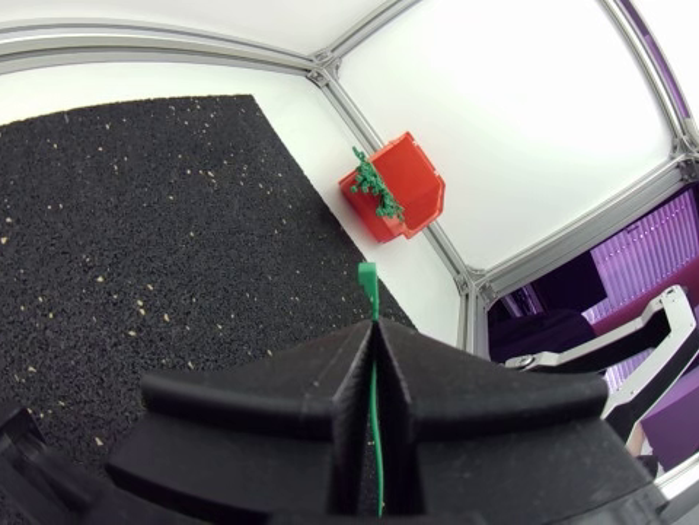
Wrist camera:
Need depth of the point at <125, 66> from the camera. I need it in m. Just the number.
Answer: 0.272
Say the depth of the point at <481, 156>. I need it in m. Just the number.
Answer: 0.722
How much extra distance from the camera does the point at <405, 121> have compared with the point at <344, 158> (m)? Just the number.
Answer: 0.104
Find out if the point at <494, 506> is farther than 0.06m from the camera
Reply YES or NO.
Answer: NO
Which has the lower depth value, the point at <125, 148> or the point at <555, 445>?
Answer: point at <555, 445>
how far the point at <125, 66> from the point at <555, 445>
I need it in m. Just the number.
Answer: 0.454
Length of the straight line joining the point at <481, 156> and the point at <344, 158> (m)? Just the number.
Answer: 0.340
